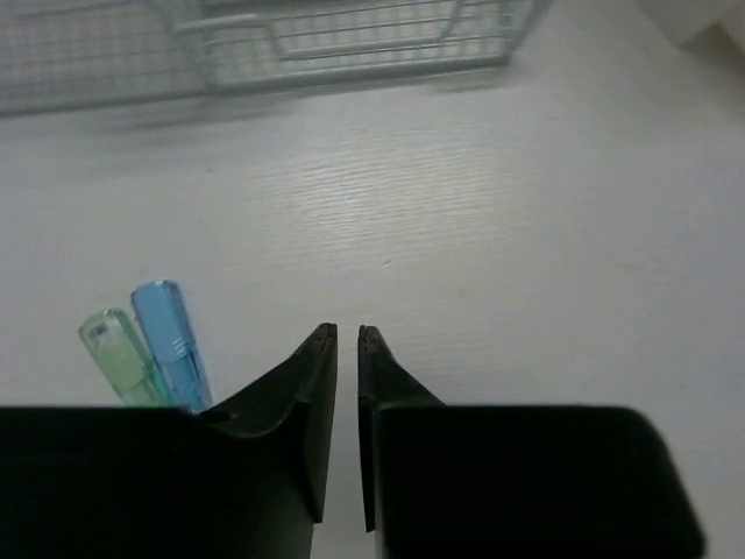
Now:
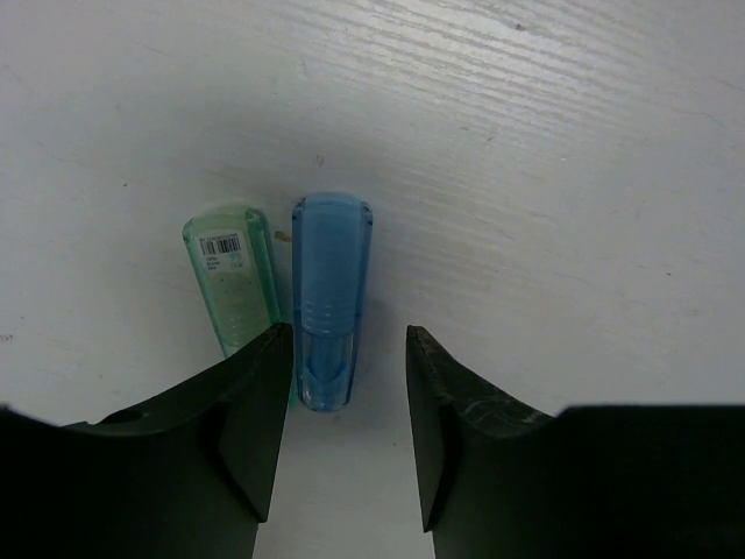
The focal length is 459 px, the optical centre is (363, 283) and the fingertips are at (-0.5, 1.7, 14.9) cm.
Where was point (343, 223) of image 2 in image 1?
[154, 292]
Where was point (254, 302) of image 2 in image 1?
[125, 357]
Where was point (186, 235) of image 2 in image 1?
[81, 336]
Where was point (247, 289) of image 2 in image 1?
[120, 351]
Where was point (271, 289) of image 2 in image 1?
[143, 347]
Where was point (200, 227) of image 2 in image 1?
[84, 326]
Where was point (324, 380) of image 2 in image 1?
[184, 391]
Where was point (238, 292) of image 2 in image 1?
[116, 355]
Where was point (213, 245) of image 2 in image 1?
[93, 332]
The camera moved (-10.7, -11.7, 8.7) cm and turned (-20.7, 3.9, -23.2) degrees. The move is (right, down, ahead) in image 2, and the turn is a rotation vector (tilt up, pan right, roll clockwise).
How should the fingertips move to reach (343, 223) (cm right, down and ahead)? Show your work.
Match in image 1: (154, 292)
Lens distortion: small
With the camera's turn undone = (154, 292) rotated by (20.7, -3.9, 23.2) degrees = (144, 17)
Shift in y = 17 - 223 = -206 px
Pixels from centre = 17 - 283 = -266 px
Depth = (focal length * move down - pixels from centre * move ahead) / shift = (459 * (-11.7) - (-266) * 8.7) / (-206) = (-5370.3 - (-2314.2)) / (-206) = -3056.1 / (-206) = 14.8 cm
Right of the camera = (x - centre x) * depth / focal length = (343 - 363) * 14.8 / 459 = -0.6 cm
Down from the camera = (y - centre y) * depth / focal length = (223 - 283) * 14.8 / 459 = -1.9 cm
Offset = (right, down, depth) - fingertips = (-0.6, -1.9, 14.8) - (-0.5, 1.7, 14.9) = (-0.1, -3.6, -0.1) cm
Between the fingers? no
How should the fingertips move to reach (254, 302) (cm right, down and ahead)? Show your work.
Match in image 1: (125, 357)
Lens distortion: small
With the camera's turn undone = (125, 357) rotated by (20.7, -3.9, 23.2) degrees = (96, 77)
Shift in y = 77 - 302 = -225 px
Pixels from centre = 77 - 283 = -206 px
Depth = (focal length * move down - pixels from centre * move ahead) / shift = (459 * (-11.7) - (-206) * 8.7) / (-225) = (-5370.3 - (-1792.2)) / (-225) = -3578.1 / (-225) = 15.9 cm
Right of the camera = (x - centre x) * depth / focal length = (254 - 363) * 15.9 / 459 = -3.8 cm
Down from the camera = (y - centre y) * depth / focal length = (302 - 283) * 15.9 / 459 = 0.7 cm
Offset = (right, down, depth) - fingertips = (-3.8, 0.7, 15.9) - (-0.5, 1.7, 14.9) = (-3.3, -1.0, 1.0) cm
Between the fingers? maybe
